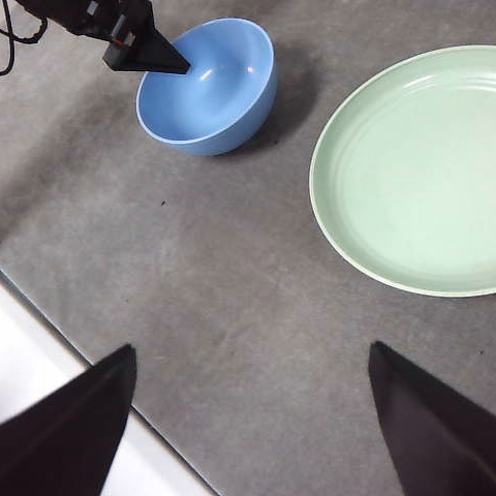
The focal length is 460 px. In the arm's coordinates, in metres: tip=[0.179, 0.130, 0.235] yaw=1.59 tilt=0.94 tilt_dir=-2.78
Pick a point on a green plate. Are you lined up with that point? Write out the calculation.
Green plate: at (442, 167)
Going straight down, the gripper lands at: (389, 442)
Error right in the picture ~ 0.065 m
Error up in the picture ~ 0.188 m
Picture right, in the arm's axes = (cos(yaw), sin(yaw)) = (cos(1.59), sin(1.59)) = (-0.019, 1.000)
Picture up, in the arm's axes = (-sin(yaw), cos(yaw)) = (-1.000, -0.019)
Move = error right * picture right + error up * picture up = 0.065 * (-0.019, 1.000) + 0.188 * (-1.000, -0.019) = (-0.189, 0.061) m
Target = tip + move = (0.179, 0.130) + (-0.189, 0.061) = (-0.010, 0.191) m
Distance to move = sqrt((-0.189)**2 + 0.061**2) = 0.199 m
Lined up (within 0.02 m)? 0.199 >= 0.02, so no
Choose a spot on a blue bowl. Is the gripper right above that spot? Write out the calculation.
Blue bowl: at (204, 111)
Going straight down, the gripper lands at: (389, 442)
Error right in the picture ~ -0.135 m
Error up in the picture ~ 0.305 m
Picture right, in the arm's axes = (cos(yaw), sin(yaw)) = (cos(1.59), sin(1.59)) = (-0.019, 1.000)
Picture up, in the arm's axes = (-sin(yaw), cos(yaw)) = (-1.000, -0.019)
Move = error right * picture right + error up * picture up = -0.135 * (-0.019, 1.000) + 0.305 * (-1.000, -0.019) = (-0.302, -0.141) m
Target = tip + move = (0.179, 0.130) + (-0.302, -0.141) = (-0.123, -0.011) m
Distance to move = sqrt((-0.302)**2 + (-0.141)**2) = 0.333 m
Lined up (within 0.02 m)? 0.333 >= 0.02, so no
